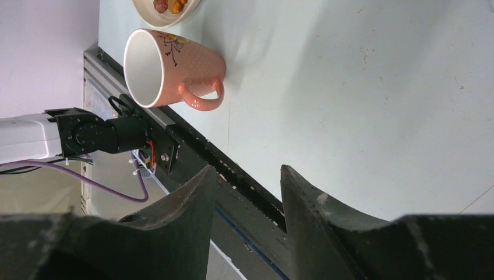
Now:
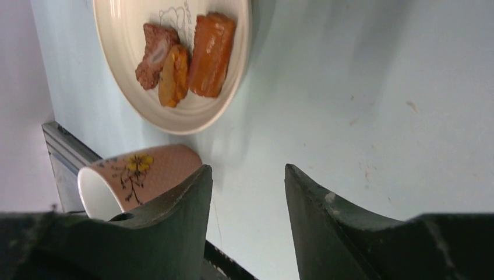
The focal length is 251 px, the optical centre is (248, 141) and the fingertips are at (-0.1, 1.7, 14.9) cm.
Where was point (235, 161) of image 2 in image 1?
[255, 61]
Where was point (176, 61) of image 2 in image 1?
out of view
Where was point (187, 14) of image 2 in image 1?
out of view
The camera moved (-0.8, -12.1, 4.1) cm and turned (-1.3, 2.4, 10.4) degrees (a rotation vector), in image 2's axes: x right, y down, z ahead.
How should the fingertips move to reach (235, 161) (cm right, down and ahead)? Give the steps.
Match in image 1: (255, 61)
Lens distortion: small
Without the rotation = (255, 61) rotated by (1.3, -2.4, -10.4) degrees = (229, 56)
Parallax in y = 56 - 161 = -105 px
Pixels from centre = 56 - 141 = -85 px
Depth = (focal length · move down - pixels from centre · move ahead) / parallax = (251 · (-12.1) - (-85) · 4.1) / (-105) = (-3037.1 - (-348.5)) / (-105) = -2688.6 / (-105) = 25.6 cm
Right of the camera = (x - centre x) · depth / focal length = (235 - 248) · 25.6 / 251 = -1.3 cm
Down from the camera = (y - centre y) · depth / focal length = (161 - 141) · 25.6 / 251 = 2.0 cm
From the fingertips = (right, down, depth) - fingertips = (-1.3, 2.0, 25.6) - (-0.1, 1.7, 14.9) = (-1.2, 0.3, 10.7) cm
Between the fingers? no
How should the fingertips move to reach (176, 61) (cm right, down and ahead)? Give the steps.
Match in image 1: out of view, so can't triangulate
Estimated depth ≈ 23.0 cm
Right of the camera = (x - centre x) · depth / focal length = (176 - 248) · 23.0 / 251 = -6.6 cm
Down from the camera = (y - centre y) · depth / focal length = (61 - 141) · 23.0 / 251 = -7.3 cm
From the fingertips = (right, down, depth) - fingertips = (-6.6, -7.3, 23.0) - (-0.1, 1.7, 14.9) = (-6.5, -9.0, 8.1) cm
Between the fingers? no
